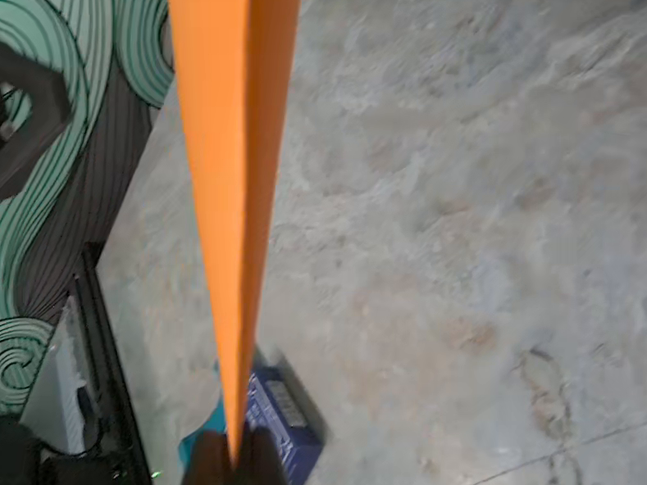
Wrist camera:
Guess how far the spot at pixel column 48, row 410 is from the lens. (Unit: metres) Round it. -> Somewhere near 0.68 m.
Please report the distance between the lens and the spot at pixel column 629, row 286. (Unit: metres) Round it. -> Maybe 0.23 m.
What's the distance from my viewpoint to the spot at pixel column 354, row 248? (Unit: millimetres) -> That's 330 mm.
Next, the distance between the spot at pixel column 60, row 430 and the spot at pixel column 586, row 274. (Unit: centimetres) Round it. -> 60 cm or so.
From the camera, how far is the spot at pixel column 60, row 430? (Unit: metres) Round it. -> Estimated at 0.64 m.
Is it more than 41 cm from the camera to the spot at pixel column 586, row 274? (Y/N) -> N.
